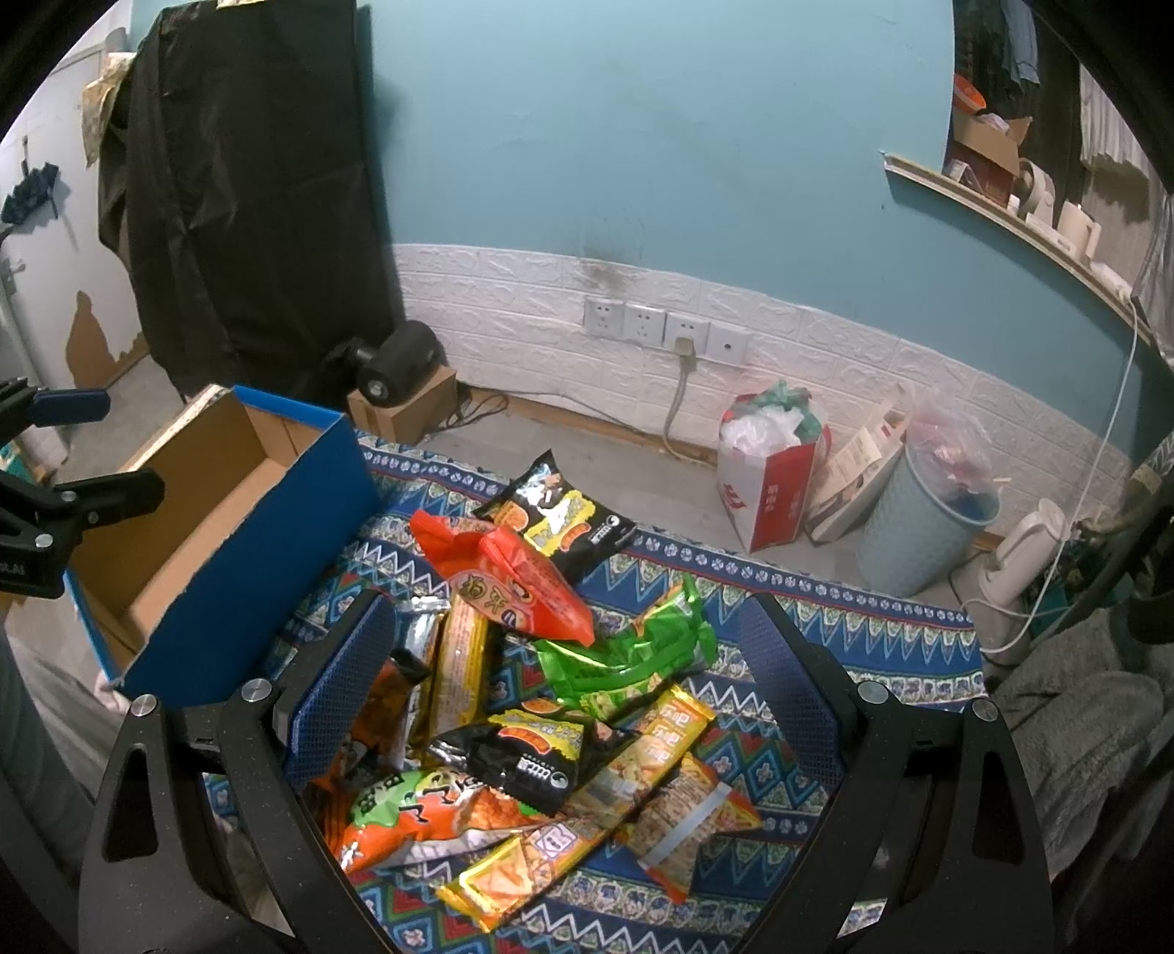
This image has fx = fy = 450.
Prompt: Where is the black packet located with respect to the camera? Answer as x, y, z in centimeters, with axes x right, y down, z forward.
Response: (-2.1, 14.8, 21.2)

